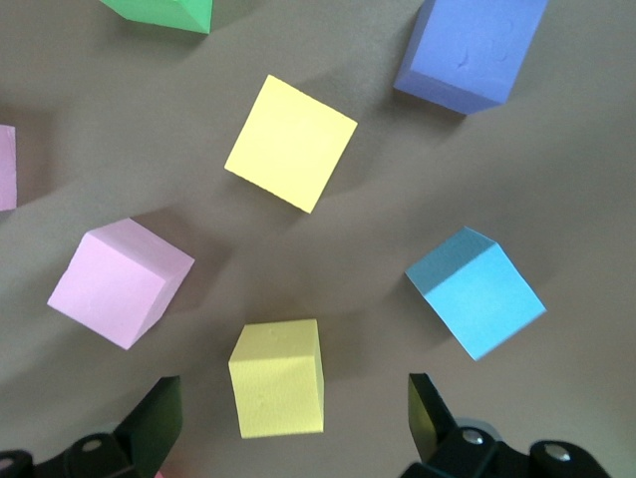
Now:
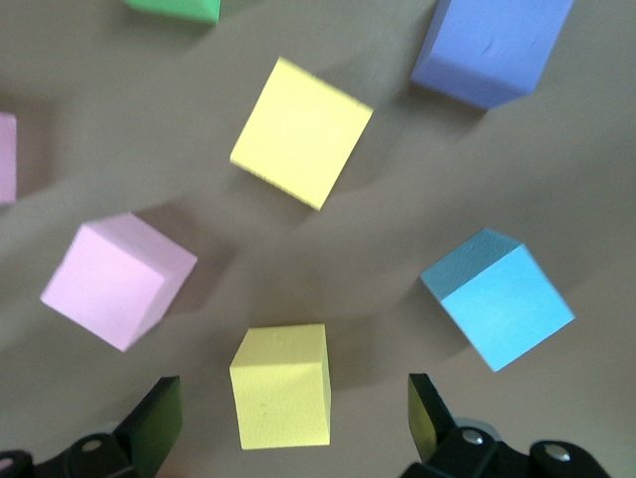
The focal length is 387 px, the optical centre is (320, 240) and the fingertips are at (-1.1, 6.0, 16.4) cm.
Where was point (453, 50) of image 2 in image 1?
[431, 65]
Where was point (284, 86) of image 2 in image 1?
[274, 100]
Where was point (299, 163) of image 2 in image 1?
[290, 171]
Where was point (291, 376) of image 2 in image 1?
[286, 369]
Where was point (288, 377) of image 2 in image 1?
[283, 370]
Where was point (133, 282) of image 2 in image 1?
[134, 285]
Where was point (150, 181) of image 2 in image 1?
[147, 187]
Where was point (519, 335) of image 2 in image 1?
[497, 327]
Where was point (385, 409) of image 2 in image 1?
[375, 397]
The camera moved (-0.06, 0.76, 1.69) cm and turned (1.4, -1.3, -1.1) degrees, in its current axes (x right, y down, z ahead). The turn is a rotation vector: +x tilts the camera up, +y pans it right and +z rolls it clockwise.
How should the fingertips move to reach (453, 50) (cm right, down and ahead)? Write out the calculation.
Match in image 1: (431, 65)
Lens distortion: small
Without the rotation = (431, 65) rotated by (-1.4, 1.3, 1.1) degrees = (443, 77)
Shift in y = 77 - 50 = 27 px
Pixels from centre = 77 - 240 = -163 px
Depth = (focal length * move down - pixels from centre * move ahead) / shift = (387 * 0.76 - (-163) * 1.69) / 27 = (294.12 - (-275.47)) / 27 = 569.59 / 27 = 21.1 cm
Right of the camera = (x - centre x) * depth / focal length = (453 - 320) * 21.1 / 387 = 7.3 cm
Down from the camera = (y - centre y) * depth / focal length = (50 - 240) * 21.1 / 387 = -10.4 cm
Offset = (right, down, depth) - fingertips = (7.3, -10.4, 21.1) - (-1.1, 6.0, 16.4) = (8.4, -16.4, 4.7) cm
Between the fingers? no
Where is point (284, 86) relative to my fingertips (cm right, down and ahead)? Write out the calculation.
Match in image 1: (274, 100)
Lens distortion: small
Without the rotation = (274, 100) rotated by (-1.4, 1.3, 1.1) degrees = (286, 110)
Shift in y = 110 - 86 = 24 px
Pixels from centre = 110 - 240 = -130 px
Depth = (focal length * move down - pixels from centre * move ahead) / shift = (387 * 0.76 - (-130) * 1.69) / 24 = (294.12 - (-219.7)) / 24 = 513.82 / 24 = 21.4 cm
Right of the camera = (x - centre x) * depth / focal length = (284 - 320) * 21.4 / 387 = -2.0 cm
Down from the camera = (y - centre y) * depth / focal length = (86 - 240) * 21.4 / 387 = -8.5 cm
Offset = (right, down, depth) - fingertips = (-2.0, -8.5, 21.4) - (-1.1, 6.0, 16.4) = (-0.9, -14.5, 5.0) cm
Between the fingers? no
